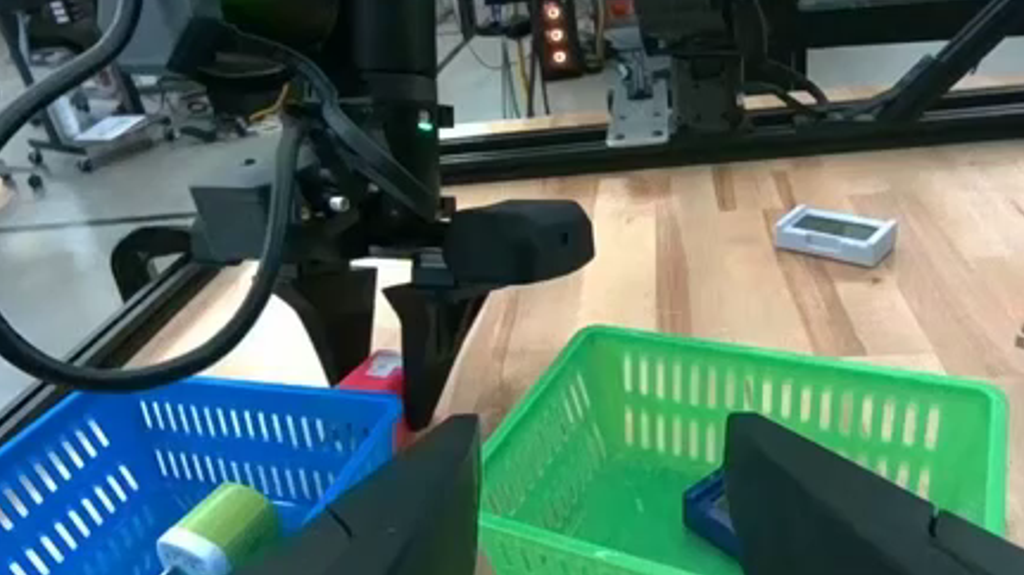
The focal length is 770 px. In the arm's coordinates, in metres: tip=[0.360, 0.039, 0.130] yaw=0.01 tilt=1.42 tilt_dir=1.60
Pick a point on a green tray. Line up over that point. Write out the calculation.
Green tray: at (607, 443)
Where the gripper would land: below the picture
Offset right in the picture: about 0.000 m
Offset up in the picture: about 0.164 m
Picture right, in the arm's axes = (cos(yaw), sin(yaw)) = (cos(0.01), sin(0.01)) = (1.000, 0.010)
Picture up, in the arm's axes = (-sin(yaw), cos(yaw)) = (-0.010, 1.000)
Move = offset right * picture right + offset up * picture up = 0.000 * (1.000, 0.010) + 0.164 * (-0.010, 1.000) = (-0.002, 0.164) m
Target = tip + move = (0.360, 0.039) + (-0.002, 0.164) = (0.358, 0.203) m
Distance to move = sqrt((-0.002)^2 + 0.164^2) = 0.164 m
Lined up already (within 0.02 m)? 0.164 >= 0.02, so no
